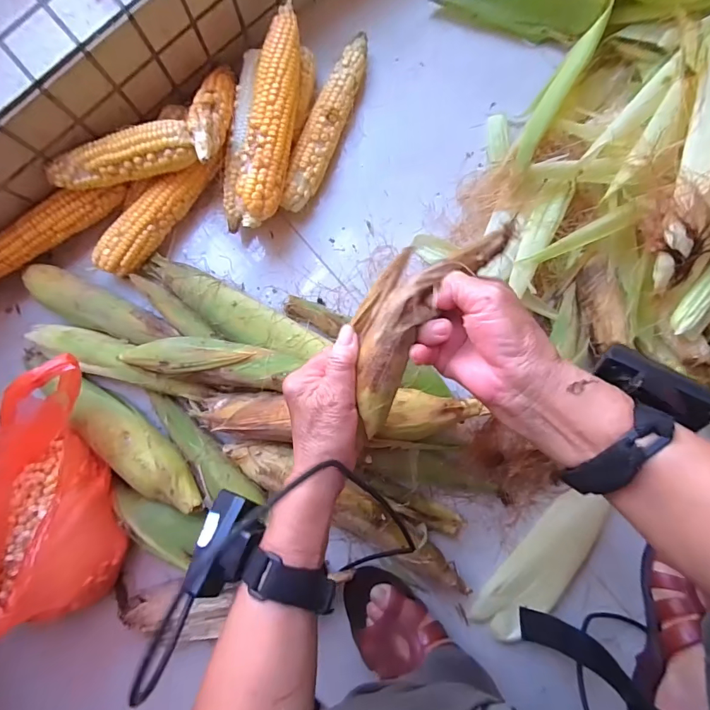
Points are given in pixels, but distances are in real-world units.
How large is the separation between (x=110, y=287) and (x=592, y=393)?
0.50 m

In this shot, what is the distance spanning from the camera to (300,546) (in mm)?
280

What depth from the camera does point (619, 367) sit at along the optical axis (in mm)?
267

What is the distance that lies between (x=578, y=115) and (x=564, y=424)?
38.4 centimetres

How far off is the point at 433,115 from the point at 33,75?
1.306 ft

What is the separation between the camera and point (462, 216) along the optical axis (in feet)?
1.59

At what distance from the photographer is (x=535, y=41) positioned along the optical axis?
0.50 m

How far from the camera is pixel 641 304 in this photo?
0.41m

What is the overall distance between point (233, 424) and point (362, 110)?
38.7cm

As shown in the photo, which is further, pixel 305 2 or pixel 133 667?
pixel 133 667

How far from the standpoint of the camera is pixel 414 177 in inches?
19.26

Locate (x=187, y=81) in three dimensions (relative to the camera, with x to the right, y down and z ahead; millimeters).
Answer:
(-187, -305, 457)

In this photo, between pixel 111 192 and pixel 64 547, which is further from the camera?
pixel 111 192

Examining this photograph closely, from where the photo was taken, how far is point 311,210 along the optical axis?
19.08 inches

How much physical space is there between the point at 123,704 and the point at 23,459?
44.5 centimetres

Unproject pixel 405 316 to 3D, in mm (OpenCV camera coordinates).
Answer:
(35, -27, 287)

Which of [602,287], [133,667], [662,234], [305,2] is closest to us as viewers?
[662,234]

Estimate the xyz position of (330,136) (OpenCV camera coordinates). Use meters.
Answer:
(-0.027, -0.244, 0.456)

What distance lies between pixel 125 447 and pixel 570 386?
0.41 m

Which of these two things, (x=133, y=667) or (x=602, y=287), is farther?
(x=133, y=667)

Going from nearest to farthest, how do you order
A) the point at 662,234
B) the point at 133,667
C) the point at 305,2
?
the point at 662,234 < the point at 305,2 < the point at 133,667

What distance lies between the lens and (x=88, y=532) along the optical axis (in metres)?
0.41

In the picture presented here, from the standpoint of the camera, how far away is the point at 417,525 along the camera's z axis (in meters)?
0.44
